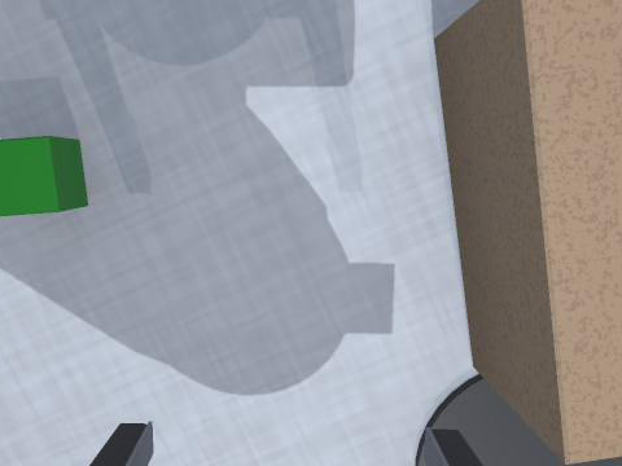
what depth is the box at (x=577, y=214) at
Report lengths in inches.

Around 4.5 inches.

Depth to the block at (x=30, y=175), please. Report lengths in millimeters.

Around 139 millimeters.

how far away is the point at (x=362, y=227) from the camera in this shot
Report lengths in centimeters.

Around 17.1 centimeters.

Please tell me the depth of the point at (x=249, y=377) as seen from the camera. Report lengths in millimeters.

Around 177 millimeters.

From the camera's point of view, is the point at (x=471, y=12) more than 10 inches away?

No.

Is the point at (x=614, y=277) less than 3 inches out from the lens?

No.

